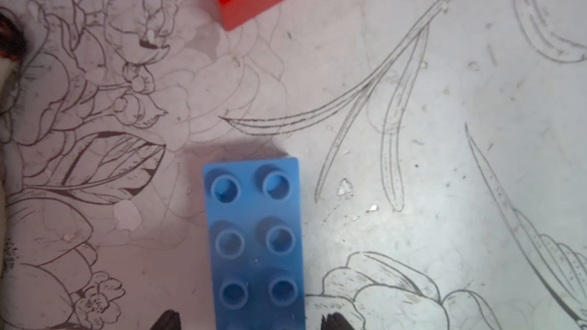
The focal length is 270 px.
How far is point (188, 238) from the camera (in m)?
0.111
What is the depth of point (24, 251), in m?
0.112
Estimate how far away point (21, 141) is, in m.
0.106
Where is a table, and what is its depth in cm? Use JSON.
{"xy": [462, 191], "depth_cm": 10.8}
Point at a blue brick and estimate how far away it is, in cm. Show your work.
Pixel: (254, 256)
Endpoints: (210, 261), (303, 254)
Span in the image = √((303 − 210)² + (261 − 254)²) = 93 px
Physical span ≈ 3.1 cm
Distance = focal length × physical span / span in the image = 270 × 3.1 / 93 = 9.0 cm
